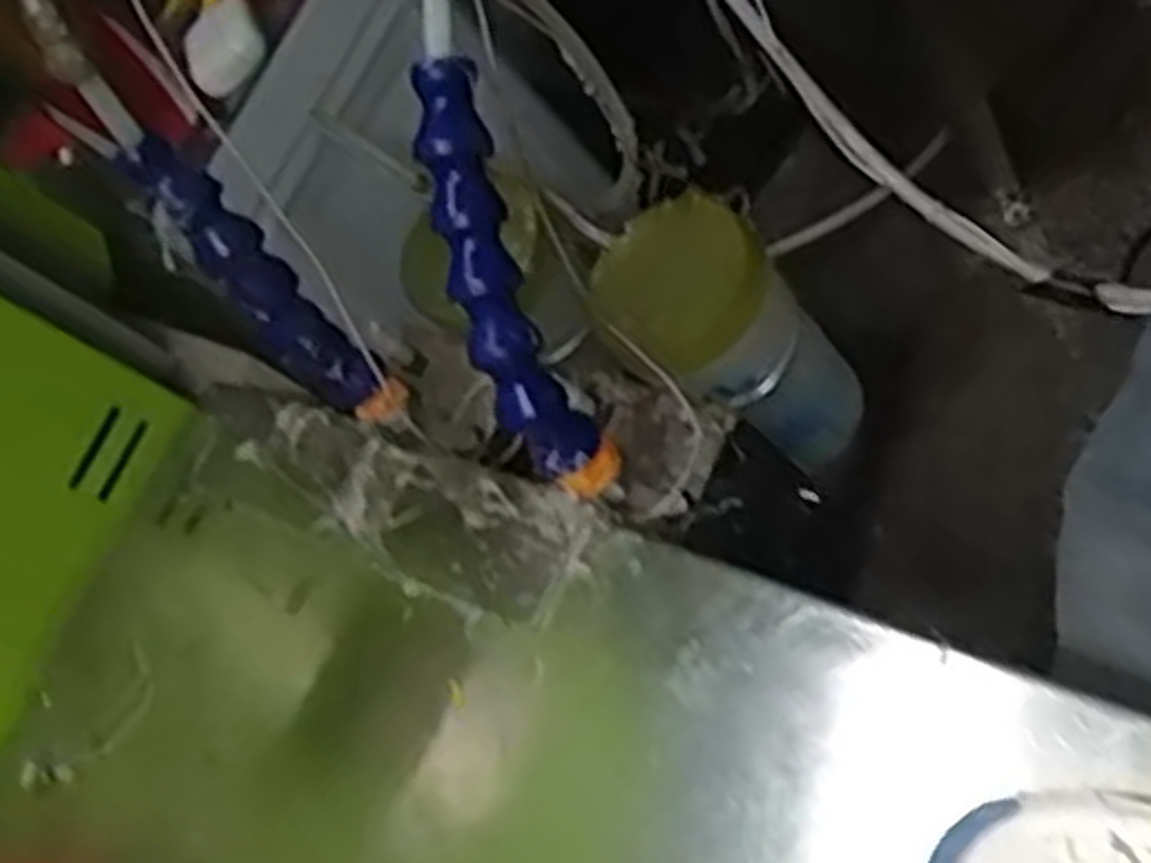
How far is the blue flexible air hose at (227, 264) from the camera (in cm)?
45.8
